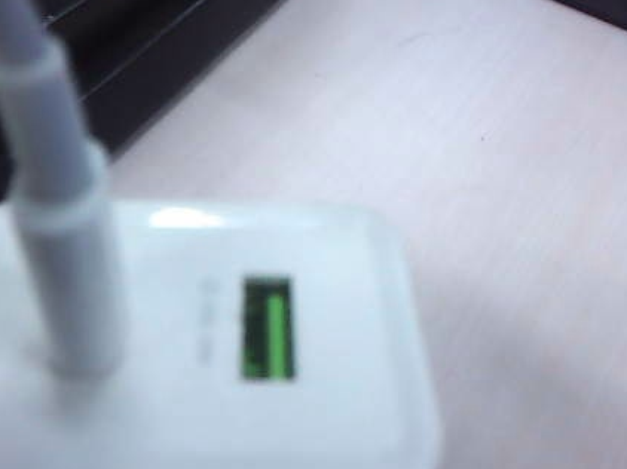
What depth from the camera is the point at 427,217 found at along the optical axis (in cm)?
22.1

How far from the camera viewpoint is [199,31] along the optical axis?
233 mm

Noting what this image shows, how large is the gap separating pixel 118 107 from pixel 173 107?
28 millimetres

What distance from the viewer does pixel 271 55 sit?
25.8cm

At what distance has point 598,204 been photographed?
24.3 centimetres

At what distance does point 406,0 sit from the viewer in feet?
0.988

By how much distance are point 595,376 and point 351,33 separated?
160 mm

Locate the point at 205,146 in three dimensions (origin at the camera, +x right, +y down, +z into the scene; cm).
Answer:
(-3.5, -2.9, 22.0)

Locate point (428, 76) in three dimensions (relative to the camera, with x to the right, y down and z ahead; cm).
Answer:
(4.5, -6.3, 27.0)

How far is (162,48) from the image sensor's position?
0.215 metres

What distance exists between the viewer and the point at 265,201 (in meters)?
0.211

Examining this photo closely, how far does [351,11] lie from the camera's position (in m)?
0.287

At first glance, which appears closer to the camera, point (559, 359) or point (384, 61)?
point (559, 359)

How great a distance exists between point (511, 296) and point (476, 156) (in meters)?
0.059

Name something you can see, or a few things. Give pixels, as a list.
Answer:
- charger (167, 373)

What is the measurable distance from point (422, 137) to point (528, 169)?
3.9 centimetres
